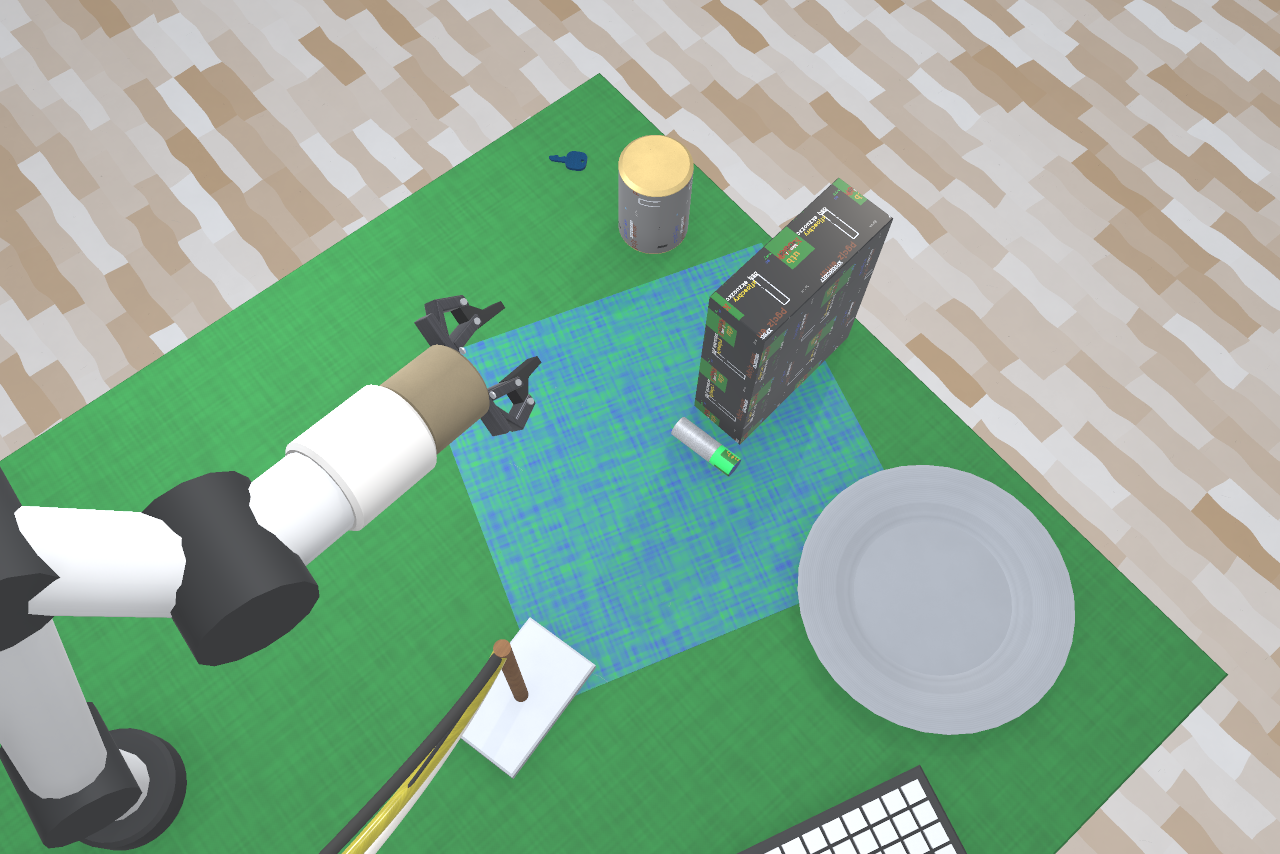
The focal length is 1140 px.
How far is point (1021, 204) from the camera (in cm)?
224.8
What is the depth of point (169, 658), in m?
1.021
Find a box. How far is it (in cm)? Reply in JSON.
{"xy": [788, 309], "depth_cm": 93.2}
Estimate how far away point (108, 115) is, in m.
2.298
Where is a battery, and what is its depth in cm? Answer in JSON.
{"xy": [706, 446], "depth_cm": 109.1}
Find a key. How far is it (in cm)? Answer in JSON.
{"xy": [572, 160], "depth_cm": 124.5}
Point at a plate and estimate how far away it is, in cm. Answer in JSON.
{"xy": [936, 599], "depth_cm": 105.0}
